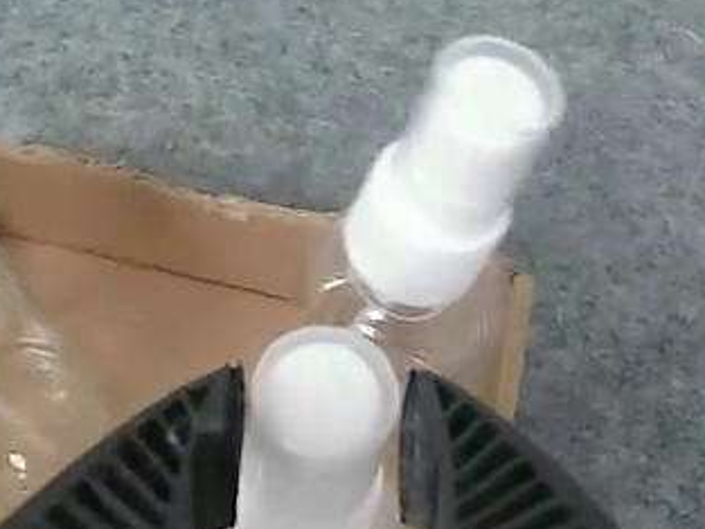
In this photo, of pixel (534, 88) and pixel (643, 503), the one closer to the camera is pixel (534, 88).
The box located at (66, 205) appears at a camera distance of 10.8 inches.
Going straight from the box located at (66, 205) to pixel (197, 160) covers 2.1 inches.
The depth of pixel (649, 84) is 12.6 inches.
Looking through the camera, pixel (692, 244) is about 11.7 inches away.
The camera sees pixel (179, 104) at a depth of 12.9 inches.
